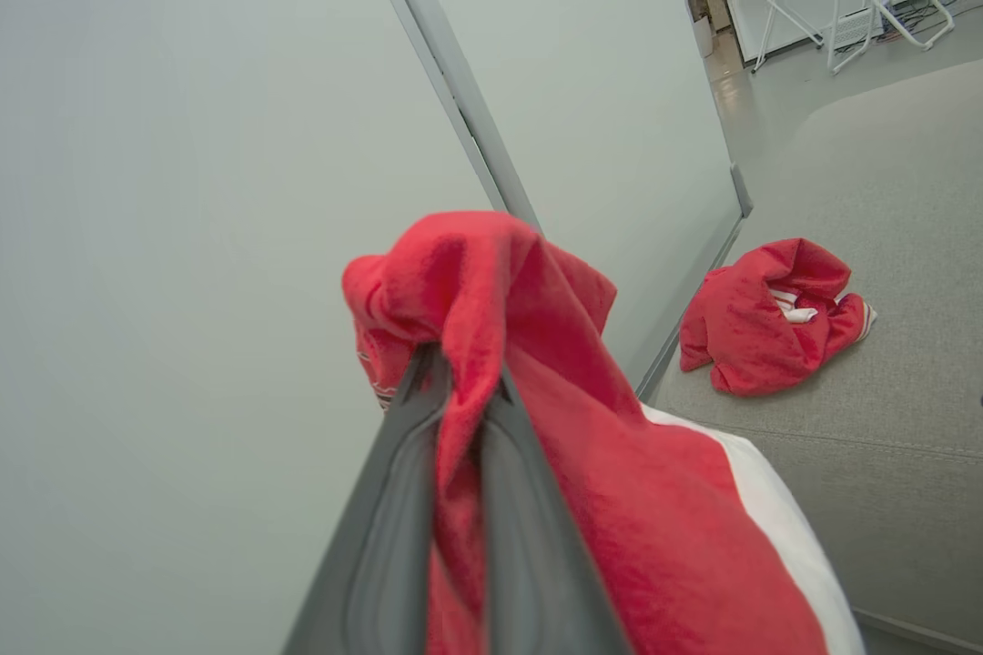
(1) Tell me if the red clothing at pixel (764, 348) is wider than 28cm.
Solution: No.
